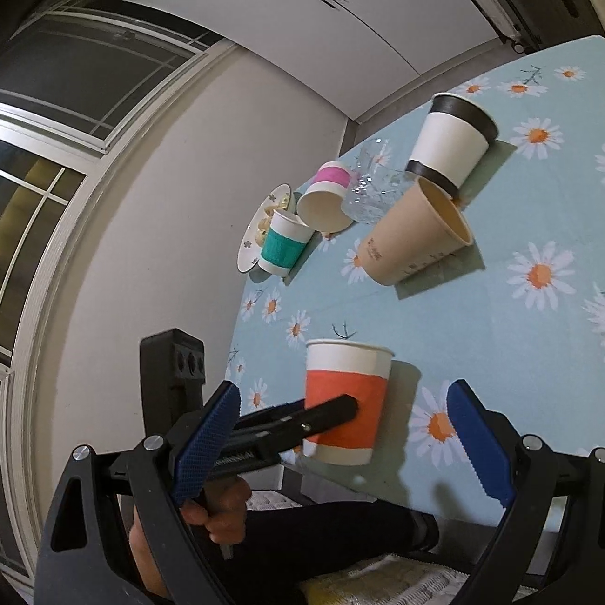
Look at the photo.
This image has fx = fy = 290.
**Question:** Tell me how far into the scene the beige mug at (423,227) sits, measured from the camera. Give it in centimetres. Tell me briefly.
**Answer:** Somewhere near 20.1 centimeters.

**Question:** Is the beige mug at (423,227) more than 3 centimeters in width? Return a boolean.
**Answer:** true

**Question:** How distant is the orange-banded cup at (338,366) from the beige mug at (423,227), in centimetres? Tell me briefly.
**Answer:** Just about 11.9 centimeters.

